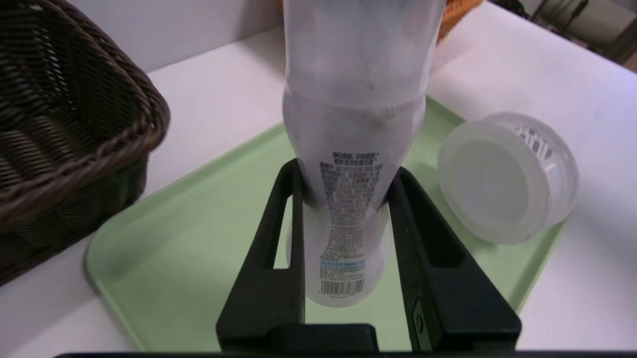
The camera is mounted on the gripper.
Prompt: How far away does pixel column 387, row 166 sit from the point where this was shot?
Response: About 12.3 cm.

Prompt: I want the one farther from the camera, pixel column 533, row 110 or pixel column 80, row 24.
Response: Pixel column 533, row 110 is more distant.

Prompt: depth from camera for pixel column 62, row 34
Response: Looks like 25.2 cm.

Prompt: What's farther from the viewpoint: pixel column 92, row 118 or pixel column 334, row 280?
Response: Pixel column 92, row 118 lies farther out.

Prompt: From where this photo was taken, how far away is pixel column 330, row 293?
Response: Depth: 16.6 cm.

